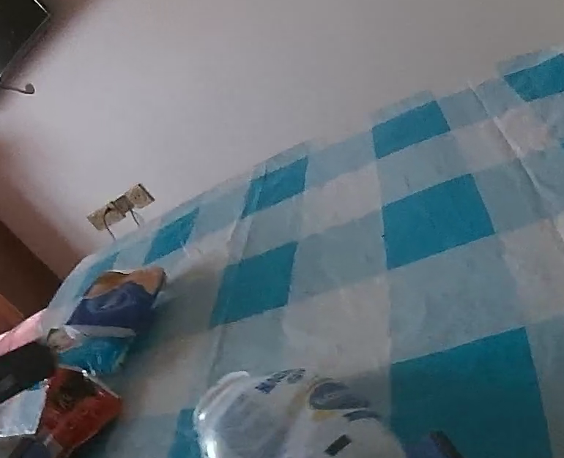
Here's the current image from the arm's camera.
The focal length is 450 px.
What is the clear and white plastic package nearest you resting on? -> It is resting on the checked cloth.
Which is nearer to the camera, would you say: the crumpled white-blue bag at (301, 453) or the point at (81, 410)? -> The crumpled white-blue bag.
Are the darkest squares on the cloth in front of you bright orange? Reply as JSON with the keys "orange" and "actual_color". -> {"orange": false, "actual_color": "teal blue"}
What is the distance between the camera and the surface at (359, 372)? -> 18 centimetres.
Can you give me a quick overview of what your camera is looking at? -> I see a tilted view of a surface covered with a checked cloth, with several plastic packages lying on it. Behind it is a plain, pale wall with electrical sockets, and the corner of a dark object shows at the top left.
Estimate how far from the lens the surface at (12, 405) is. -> 34 centimetres.
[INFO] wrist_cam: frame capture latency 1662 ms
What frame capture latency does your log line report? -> The log line reports a frame capture latency of 1662 ms.
